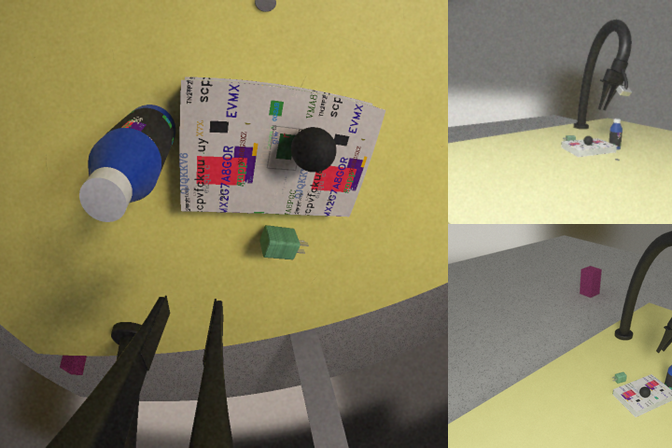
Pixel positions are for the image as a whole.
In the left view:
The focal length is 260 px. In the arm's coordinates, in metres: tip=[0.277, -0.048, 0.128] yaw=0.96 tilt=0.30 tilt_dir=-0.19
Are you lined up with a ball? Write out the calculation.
Ball: pixel (313, 149)
Where the gripper would land: (199, 186)
Offset right in the picture ≈ 0.095 m
Offset up in the picture ≈ 0.049 m
Picture right, in the arm's axes = (cos(yaw), sin(yaw)) = (cos(0.96), sin(0.96)) = (0.574, 0.819)
Picture up, in the arm's axes = (-sin(yaw), cos(yaw)) = (-0.819, 0.574)
Move = offset right · picture right + offset up · picture up = 0.095 · (0.574, 0.819) + 0.049 · (-0.819, 0.574) = (0.014, 0.106) m
New position = tip + move = (0.277, -0.048) + (0.014, 0.106) = (0.291, 0.058) m
Length of the move = √(0.014² + 0.106²) = 0.107 m
Lined up (within 0.02 m)? 0.107 ≥ 0.02, so no
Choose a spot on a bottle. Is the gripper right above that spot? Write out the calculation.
Bottle: pixel (127, 162)
Where the gripper would land: (199, 186)
Offset right in the picture ≈ -0.035 m
Offset up in the picture ≈ 0.064 m
Picture right, in the arm's axes = (cos(yaw), sin(yaw)) = (cos(0.96), sin(0.96)) = (0.574, 0.819)
Picture up, in the arm's axes = (-sin(yaw), cos(yaw)) = (-0.819, 0.574)
Move = offset right · picture right + offset up · picture up = -0.035 · (0.574, 0.819) + 0.064 · (-0.819, 0.574) = (-0.073, 0.008) m
New position = tip + move = (0.277, -0.048) + (-0.073, 0.008) = (0.204, -0.040) m
Length of the move = √((-0.073)² + 0.008²) = 0.073 m
Lined up (within 0.02 m)? 0.073 ≥ 0.02, so no
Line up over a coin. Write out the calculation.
Coin: pixel (265, 4)
Where the gripper would land: (199, 186)
Offset right in the picture ≈ 0.063 m
Offset up in the picture ≈ 0.168 m
Picture right, in the arm's axes = (cos(yaw), sin(yaw)) = (cos(0.96), sin(0.96)) = (0.574, 0.819)
Picture up, in the arm's axes = (-sin(yaw), cos(yaw)) = (-0.819, 0.574)
Move = offset right · picture right + offset up · picture up = 0.063 · (0.574, 0.819) + 0.168 · (-0.819, 0.574) = (-0.101, 0.148) m
New position = tip + move = (0.277, -0.048) + (-0.101, 0.148) = (0.176, 0.100) m
Length of the move = √((-0.101)² + 0.148²) = 0.179 m
Already lined up (within 0.02 m)? 0.179 ≥ 0.02, so no
